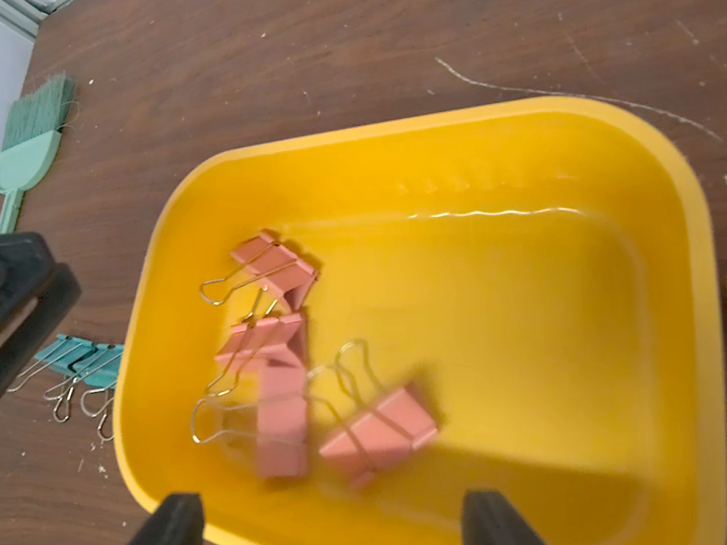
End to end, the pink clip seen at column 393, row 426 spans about 0.049 m.
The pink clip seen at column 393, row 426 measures 0.029 m across.
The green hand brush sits 0.562 m from the camera.
